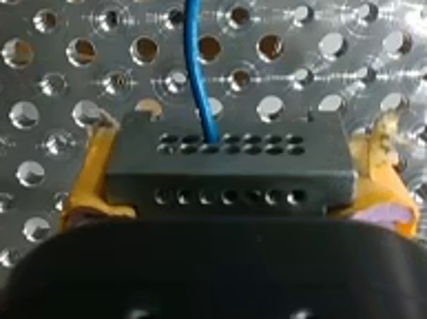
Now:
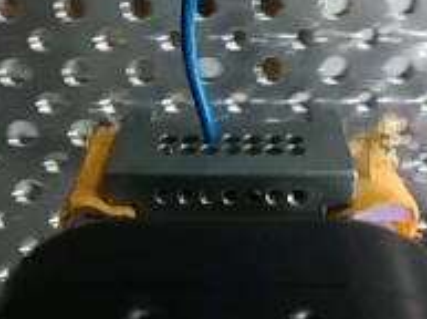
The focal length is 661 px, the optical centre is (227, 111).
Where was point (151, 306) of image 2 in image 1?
on the gripper
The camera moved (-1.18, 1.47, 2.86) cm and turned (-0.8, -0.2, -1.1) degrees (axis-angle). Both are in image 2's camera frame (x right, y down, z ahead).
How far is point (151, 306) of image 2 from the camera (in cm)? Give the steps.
In image 1: it moves with the camera, so can't triangulate
Estimated depth ≈ 7.5 cm
